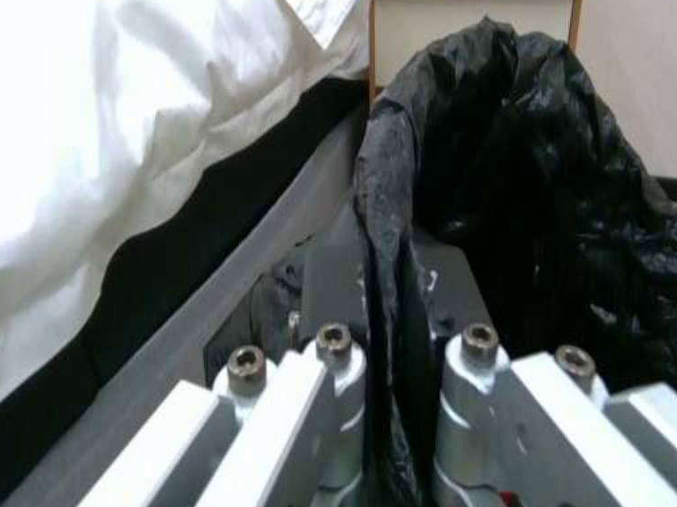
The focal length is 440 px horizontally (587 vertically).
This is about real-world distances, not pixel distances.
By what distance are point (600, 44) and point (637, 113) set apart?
0.537 feet

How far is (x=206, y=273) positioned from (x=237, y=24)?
24.6cm

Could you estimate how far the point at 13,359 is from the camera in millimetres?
309

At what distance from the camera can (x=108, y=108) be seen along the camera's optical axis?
14.01 inches

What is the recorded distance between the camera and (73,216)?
32.2 centimetres

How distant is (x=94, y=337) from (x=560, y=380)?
0.460 m

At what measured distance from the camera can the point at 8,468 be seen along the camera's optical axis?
0.370 meters

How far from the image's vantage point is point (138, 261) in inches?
18.80

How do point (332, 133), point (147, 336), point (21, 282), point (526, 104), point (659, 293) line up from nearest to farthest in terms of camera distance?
point (526, 104), point (659, 293), point (21, 282), point (147, 336), point (332, 133)

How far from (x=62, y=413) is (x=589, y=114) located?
46.3 cm

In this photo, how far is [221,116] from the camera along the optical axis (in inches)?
19.98

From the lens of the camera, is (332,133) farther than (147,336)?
Yes

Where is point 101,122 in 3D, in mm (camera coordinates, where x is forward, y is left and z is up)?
(347, 191, 79)

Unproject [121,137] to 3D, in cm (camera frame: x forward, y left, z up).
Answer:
(36.3, 18.2, 7.3)

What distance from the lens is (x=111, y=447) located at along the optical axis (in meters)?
0.449

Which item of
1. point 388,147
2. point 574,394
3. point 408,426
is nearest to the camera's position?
point 574,394

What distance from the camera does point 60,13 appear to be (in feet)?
1.089

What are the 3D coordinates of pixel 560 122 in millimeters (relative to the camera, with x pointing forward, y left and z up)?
(216, -111, 49)

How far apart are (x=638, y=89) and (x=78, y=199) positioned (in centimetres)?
120.2

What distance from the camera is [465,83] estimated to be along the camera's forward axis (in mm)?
176

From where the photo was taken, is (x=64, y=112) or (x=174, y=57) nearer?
(x=64, y=112)

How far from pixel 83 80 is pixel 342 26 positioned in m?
0.399
